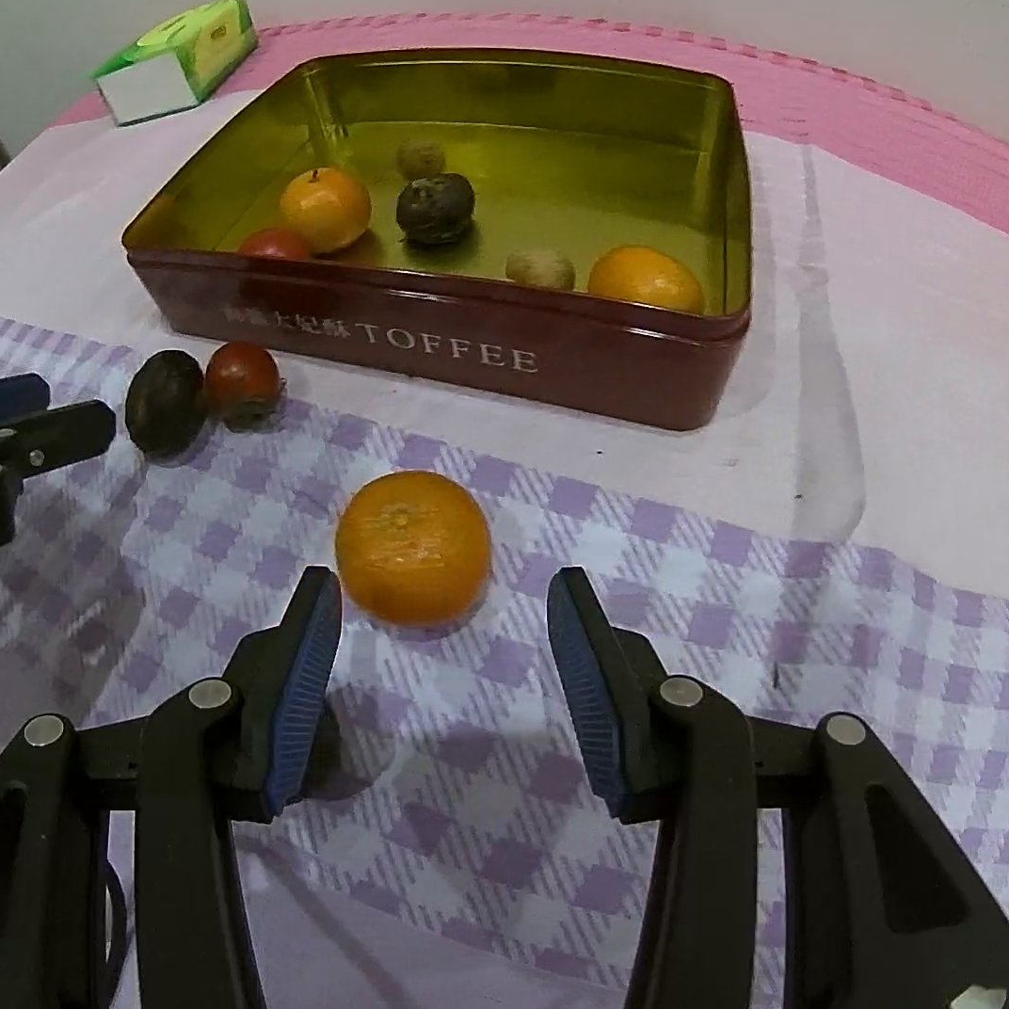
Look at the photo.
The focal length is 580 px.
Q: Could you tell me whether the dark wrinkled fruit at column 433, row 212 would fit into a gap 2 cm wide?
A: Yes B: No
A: B
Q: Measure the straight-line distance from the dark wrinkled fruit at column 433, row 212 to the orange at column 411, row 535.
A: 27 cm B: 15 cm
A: B
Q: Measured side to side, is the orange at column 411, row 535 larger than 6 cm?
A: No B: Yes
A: A
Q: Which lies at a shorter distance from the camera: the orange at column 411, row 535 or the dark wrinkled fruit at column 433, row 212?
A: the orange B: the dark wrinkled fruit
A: A
